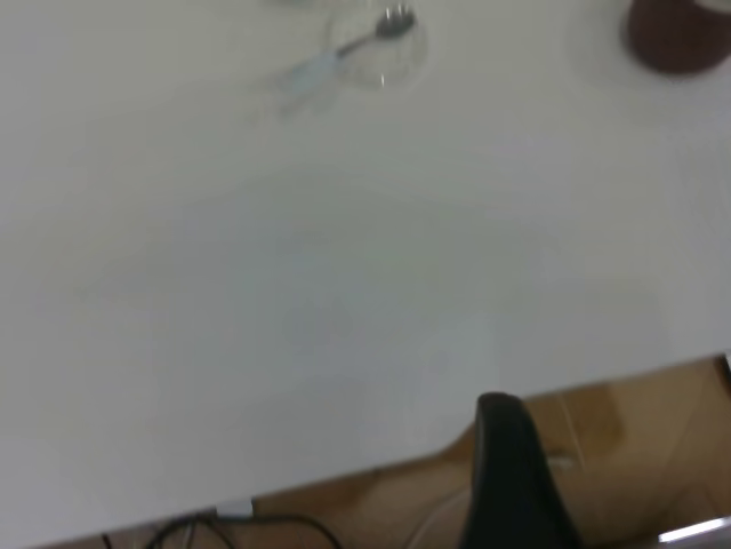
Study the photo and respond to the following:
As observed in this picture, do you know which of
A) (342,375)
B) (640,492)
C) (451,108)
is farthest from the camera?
(640,492)

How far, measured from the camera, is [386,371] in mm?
509

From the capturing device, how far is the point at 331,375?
507mm

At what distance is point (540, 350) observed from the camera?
51.5 centimetres

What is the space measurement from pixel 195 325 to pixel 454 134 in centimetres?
25.2

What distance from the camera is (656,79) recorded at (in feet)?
1.91

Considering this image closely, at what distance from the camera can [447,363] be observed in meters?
0.51

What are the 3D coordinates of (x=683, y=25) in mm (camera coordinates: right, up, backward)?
(232, 193, -529)

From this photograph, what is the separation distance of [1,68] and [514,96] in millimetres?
417

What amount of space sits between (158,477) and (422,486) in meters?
0.91

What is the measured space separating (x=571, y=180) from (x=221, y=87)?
0.29 metres

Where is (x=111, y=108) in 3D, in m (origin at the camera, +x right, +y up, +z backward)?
(-0.209, 0.140, -0.564)

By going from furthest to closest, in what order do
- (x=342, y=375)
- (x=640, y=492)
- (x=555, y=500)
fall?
(x=640, y=492)
(x=342, y=375)
(x=555, y=500)

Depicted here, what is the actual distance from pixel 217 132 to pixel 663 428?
1.14m

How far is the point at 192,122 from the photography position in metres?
0.56

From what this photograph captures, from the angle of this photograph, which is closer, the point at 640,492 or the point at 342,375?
the point at 342,375

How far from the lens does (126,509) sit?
1.566 ft

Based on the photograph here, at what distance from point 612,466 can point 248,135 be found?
3.556 feet

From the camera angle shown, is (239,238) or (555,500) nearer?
(555,500)

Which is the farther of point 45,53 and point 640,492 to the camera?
point 640,492

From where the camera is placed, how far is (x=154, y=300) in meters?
0.52

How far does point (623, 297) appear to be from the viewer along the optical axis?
0.53m

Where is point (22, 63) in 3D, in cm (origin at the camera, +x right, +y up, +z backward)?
(-28.5, 17.8, -57.4)
